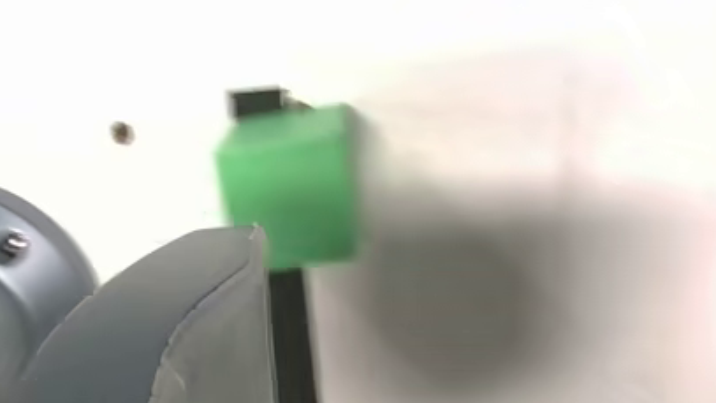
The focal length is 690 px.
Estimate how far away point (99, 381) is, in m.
0.083
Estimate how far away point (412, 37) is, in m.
0.219
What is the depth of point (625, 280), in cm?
24.7
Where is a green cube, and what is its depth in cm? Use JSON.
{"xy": [284, 162], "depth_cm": 20.2}
